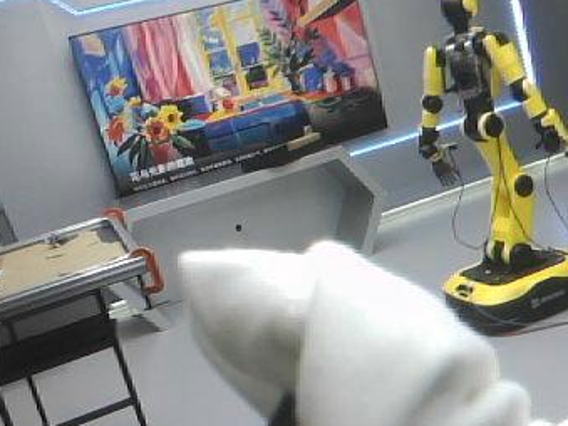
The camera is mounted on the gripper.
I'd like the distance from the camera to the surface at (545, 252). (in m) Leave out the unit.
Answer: 3.71
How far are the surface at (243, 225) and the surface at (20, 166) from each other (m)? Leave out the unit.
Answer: 1.33
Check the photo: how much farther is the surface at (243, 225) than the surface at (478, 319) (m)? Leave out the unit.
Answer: 1.54
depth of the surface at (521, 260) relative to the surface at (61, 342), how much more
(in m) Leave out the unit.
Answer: 1.07
